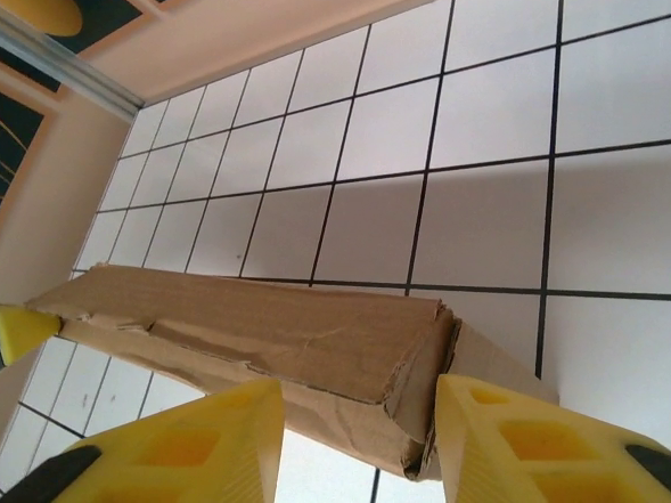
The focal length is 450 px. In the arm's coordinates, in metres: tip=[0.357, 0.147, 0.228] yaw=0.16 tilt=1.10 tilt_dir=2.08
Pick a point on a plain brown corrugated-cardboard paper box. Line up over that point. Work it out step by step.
Plain brown corrugated-cardboard paper box: pixel (358, 359)
Going straight down, the gripper lands at: (573, 456)
Offset right in the image: about -0.022 m
Offset up in the image: about 0.019 m
Image right, in the arm's axes = (cos(yaw), sin(yaw)) = (cos(0.16), sin(0.16)) = (0.987, 0.159)
Image up, in the arm's axes = (-sin(yaw), cos(yaw)) = (-0.159, 0.987)
Move = offset right * image right + offset up * image up = -0.022 * (0.987, 0.159) + 0.019 * (-0.159, 0.987) = (-0.025, 0.015) m
Target = tip + move = (0.357, 0.147) + (-0.025, 0.015) = (0.332, 0.162) m
Length of the move = sqrt((-0.025)^2 + 0.015^2) = 0.029 m
Lined up to begin with (within 0.02 m)? 0.029 >= 0.02, so no
